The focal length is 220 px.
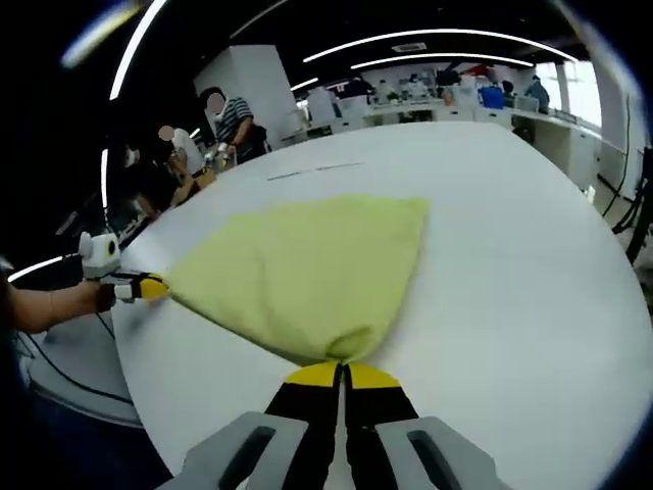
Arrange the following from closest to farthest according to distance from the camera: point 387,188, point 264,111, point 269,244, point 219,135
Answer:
1. point 269,244
2. point 387,188
3. point 219,135
4. point 264,111

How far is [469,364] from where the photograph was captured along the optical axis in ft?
0.335

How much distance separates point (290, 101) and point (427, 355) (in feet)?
12.019

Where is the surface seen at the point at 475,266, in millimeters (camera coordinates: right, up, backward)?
(115, -3, -154)

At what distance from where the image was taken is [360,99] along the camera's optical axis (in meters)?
1.899

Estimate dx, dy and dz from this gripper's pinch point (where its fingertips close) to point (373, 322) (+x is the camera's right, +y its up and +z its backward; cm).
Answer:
(1.2, 1.8, -0.6)

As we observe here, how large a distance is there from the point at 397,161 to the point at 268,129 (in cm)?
270.9

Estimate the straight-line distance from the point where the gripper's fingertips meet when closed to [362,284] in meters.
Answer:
0.054

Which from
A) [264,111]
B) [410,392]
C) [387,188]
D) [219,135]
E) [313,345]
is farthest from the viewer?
[264,111]

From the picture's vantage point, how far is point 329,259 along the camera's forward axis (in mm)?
198

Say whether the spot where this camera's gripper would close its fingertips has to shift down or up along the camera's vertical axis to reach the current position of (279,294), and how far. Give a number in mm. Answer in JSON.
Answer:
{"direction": "up", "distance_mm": 29}

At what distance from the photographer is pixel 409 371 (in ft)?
0.373

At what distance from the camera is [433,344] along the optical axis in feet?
0.399

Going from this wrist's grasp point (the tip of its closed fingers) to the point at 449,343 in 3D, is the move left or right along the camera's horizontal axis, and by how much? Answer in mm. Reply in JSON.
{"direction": "right", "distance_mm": 59}

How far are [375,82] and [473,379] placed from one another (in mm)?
6859

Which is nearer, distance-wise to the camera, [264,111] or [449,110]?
[449,110]

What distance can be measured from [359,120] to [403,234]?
7.701 ft

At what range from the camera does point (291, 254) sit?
0.731 ft

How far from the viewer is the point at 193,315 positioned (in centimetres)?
21.0

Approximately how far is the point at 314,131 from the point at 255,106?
0.894 m

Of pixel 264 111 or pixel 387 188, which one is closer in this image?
pixel 387 188

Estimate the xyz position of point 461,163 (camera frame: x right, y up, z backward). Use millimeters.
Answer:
(226, 182, -320)

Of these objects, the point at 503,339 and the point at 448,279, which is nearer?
the point at 503,339

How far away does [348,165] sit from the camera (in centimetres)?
45.2

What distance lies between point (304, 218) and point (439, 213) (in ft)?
0.561

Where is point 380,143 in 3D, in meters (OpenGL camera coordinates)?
(0.125, 0.355, -0.565)

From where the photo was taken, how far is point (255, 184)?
59.8cm
